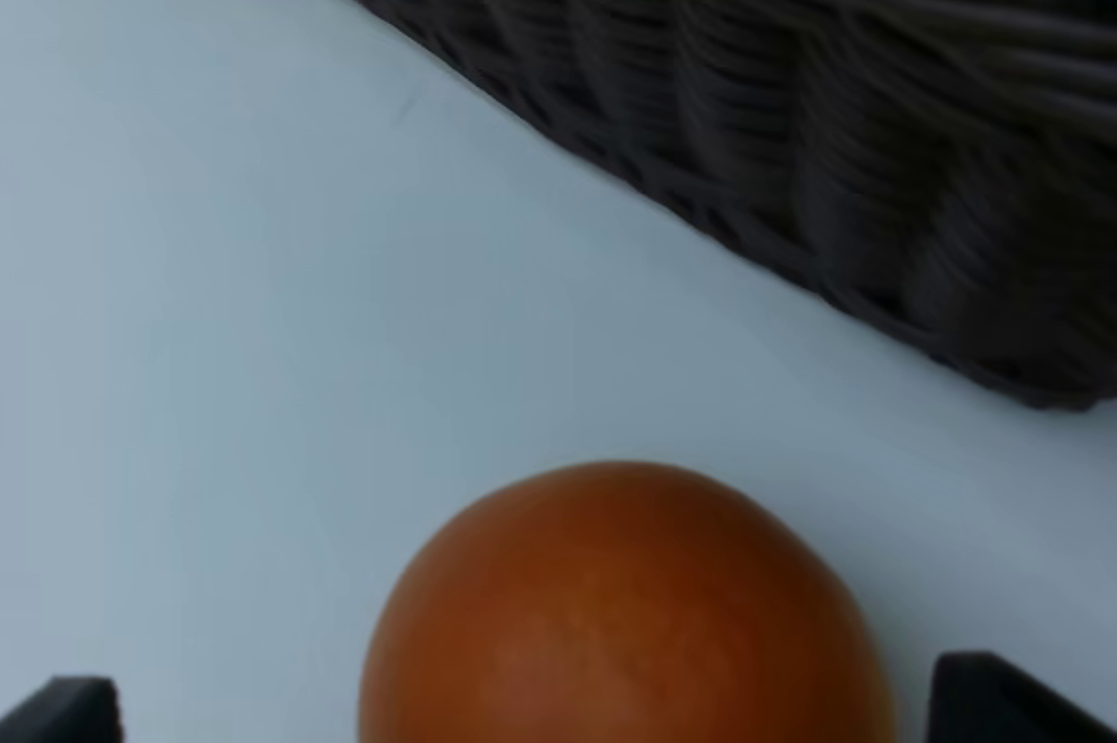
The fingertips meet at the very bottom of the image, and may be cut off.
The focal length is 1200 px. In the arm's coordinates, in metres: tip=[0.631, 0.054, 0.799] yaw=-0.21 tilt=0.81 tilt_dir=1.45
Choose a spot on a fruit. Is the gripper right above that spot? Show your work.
Fruit: at (623, 674)
Where the gripper would land: (516, 735)
Gap right in the picture ≈ 0.011 m
Gap up in the picture ≈ 0.006 m
Picture right, in the arm's axes = (cos(yaw), sin(yaw)) = (cos(-0.21), sin(-0.21)) = (0.978, -0.208)
Picture up, in the arm's axes = (-sin(yaw), cos(yaw)) = (0.208, 0.978)
Move = gap right * picture right + gap up * picture up = 0.011 * (0.978, -0.208) + 0.006 * (0.208, 0.978) = (0.012, 0.004) m
Target = tip + move = (0.631, 0.054) + (0.012, 0.004) = (0.643, 0.058) m
Distance to move = sqrt(0.012^2 + 0.004^2) = 0.013 m
Lined up (within 0.02 m)? 0.013 < 0.02, so yes
